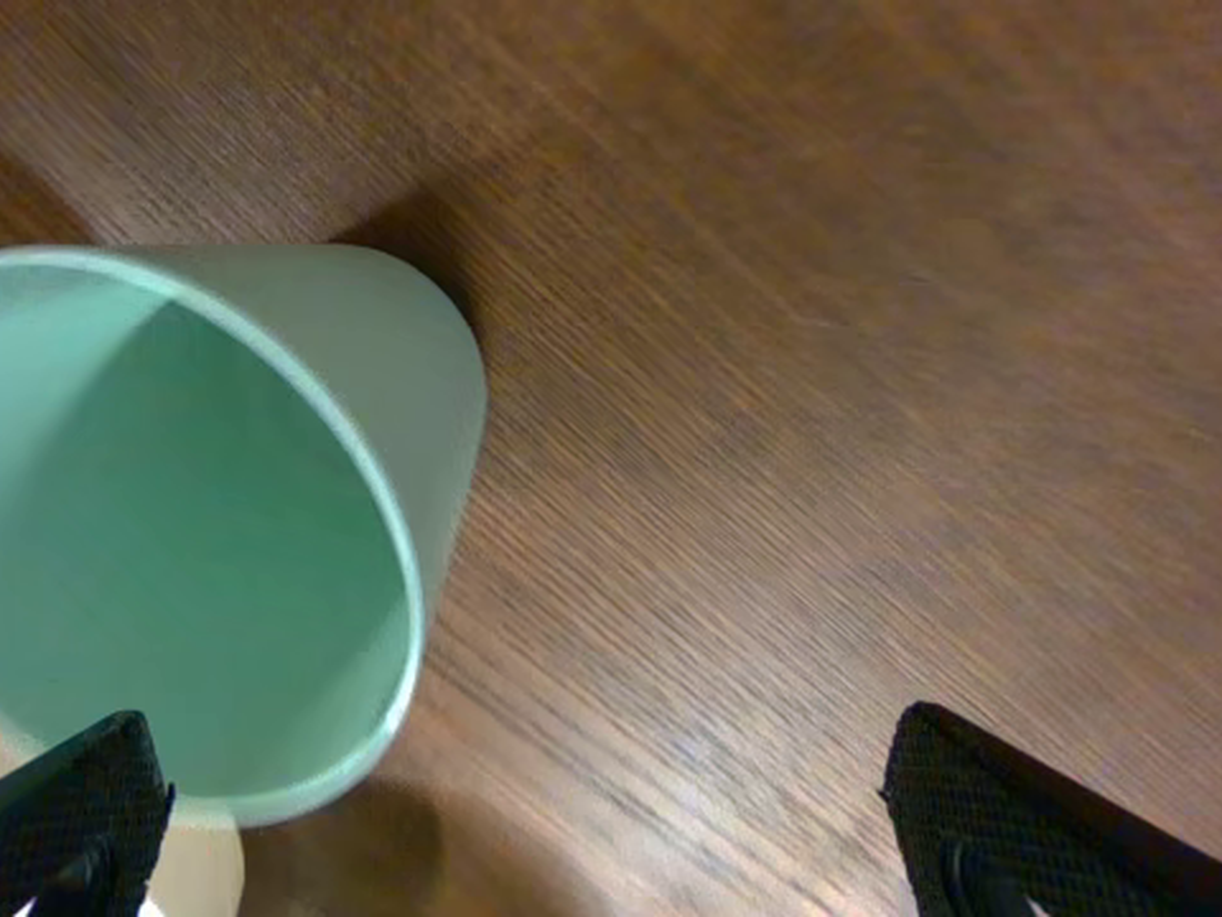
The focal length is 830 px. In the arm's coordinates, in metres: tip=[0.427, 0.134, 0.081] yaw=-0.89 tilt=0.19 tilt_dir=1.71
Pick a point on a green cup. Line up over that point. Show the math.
Green cup: at (161, 429)
Spot straight below the gripper: (599, 476)
Error right in the image ≈ -0.081 m
Error up in the image ≈ 0.016 m
Image right, in the arm's axes = (cos(yaw), sin(yaw)) = (cos(-0.89), sin(-0.89)) = (0.629, -0.777)
Image up, in the arm's axes = (-sin(yaw), cos(yaw)) = (0.777, 0.629)
Move = error right × image right + error up × image up = -0.081 × (0.629, -0.777) + 0.016 × (0.777, 0.629) = (-0.039, 0.073) m
Target = tip + move = (0.427, 0.134) + (-0.039, 0.073) = (0.388, 0.207) m
Distance to move = √((-0.039)² + 0.073²) = 0.083 m
Lined up before the move (within 0.02 m)? 0.083 ≥ 0.02, so no
